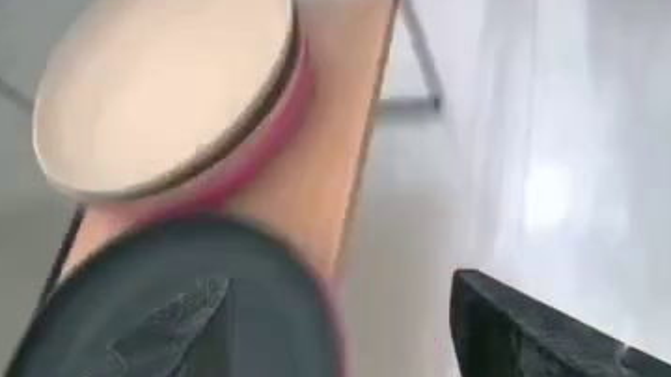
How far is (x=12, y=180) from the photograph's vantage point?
2088 mm

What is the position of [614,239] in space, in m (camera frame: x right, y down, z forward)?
(0.190, 0.035, 0.428)

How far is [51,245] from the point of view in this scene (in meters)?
1.83

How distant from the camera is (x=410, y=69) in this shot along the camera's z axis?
56.6 cm

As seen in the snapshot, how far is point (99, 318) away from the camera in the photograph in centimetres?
34.7

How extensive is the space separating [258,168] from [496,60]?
27.7 centimetres

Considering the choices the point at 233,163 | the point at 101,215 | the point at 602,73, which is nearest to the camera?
the point at 233,163

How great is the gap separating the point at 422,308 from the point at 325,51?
0.659 ft

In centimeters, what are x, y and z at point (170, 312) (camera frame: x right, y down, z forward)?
(-2.4, 1.8, 8.5)

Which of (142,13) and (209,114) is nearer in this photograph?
(209,114)

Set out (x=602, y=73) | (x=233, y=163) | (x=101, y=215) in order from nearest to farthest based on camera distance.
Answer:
1. (x=233, y=163)
2. (x=101, y=215)
3. (x=602, y=73)

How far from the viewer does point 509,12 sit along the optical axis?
557 mm

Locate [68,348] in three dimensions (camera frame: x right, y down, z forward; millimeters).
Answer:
(-158, 94, 341)

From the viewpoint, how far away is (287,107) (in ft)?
1.12

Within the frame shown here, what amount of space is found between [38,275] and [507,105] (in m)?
1.70

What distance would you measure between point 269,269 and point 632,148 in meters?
0.29

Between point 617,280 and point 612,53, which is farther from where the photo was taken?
point 612,53

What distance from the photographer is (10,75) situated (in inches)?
90.97

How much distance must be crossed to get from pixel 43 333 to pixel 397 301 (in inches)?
9.87

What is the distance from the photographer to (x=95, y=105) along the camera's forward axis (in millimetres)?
398

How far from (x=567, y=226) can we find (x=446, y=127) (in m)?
0.13

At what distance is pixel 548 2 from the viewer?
1.793 feet

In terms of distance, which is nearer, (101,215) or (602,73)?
(101,215)
